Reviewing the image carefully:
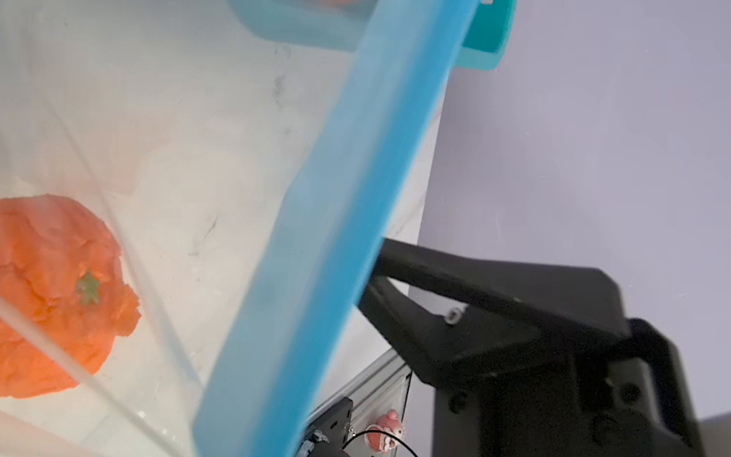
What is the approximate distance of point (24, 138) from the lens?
19.7cm

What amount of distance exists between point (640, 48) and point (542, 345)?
58.3 cm

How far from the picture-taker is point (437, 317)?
180 mm

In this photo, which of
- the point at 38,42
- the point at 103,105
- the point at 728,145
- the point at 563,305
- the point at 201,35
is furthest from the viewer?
the point at 728,145

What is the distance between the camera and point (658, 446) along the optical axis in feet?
0.459

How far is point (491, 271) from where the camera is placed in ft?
0.481

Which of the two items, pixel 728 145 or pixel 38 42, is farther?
pixel 728 145

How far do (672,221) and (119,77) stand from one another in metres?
0.636

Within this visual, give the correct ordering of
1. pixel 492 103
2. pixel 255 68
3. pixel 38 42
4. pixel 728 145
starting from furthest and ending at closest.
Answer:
pixel 492 103, pixel 728 145, pixel 255 68, pixel 38 42

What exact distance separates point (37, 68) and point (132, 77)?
0.178 feet

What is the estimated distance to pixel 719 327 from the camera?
0.672 metres

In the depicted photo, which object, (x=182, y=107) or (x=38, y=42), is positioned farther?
(x=182, y=107)

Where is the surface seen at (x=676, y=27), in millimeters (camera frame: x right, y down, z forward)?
(321, -204, 626)

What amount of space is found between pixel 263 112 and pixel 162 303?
147mm

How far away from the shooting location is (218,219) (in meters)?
0.334

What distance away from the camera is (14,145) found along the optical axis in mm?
193

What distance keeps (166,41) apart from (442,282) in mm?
209

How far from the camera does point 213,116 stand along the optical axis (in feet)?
1.001

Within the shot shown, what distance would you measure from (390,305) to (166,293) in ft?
0.667

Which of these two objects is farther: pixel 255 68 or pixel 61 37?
pixel 255 68

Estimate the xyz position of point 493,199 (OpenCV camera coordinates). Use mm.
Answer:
(162, -38, 737)

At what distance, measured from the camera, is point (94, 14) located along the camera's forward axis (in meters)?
0.214

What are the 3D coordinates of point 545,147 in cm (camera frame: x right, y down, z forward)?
(21.5, -9.8, 69.8)
